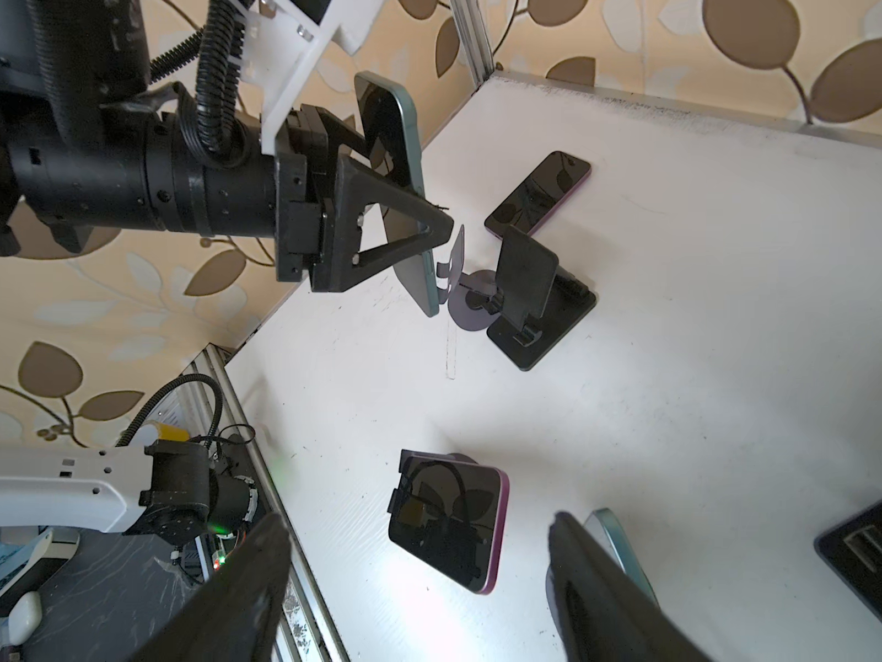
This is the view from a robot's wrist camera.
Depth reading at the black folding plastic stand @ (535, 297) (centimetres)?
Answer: ~35.9cm
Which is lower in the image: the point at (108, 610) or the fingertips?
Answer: the point at (108, 610)
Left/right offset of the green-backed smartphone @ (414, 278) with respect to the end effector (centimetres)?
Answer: left: 0.2cm
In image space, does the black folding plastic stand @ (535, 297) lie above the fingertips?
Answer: yes
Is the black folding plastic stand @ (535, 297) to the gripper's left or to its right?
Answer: right
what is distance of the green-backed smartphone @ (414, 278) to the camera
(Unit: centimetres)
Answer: ~27.2cm
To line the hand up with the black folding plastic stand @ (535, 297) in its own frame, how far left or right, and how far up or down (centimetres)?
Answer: right: 11.4cm; down: 5.2cm
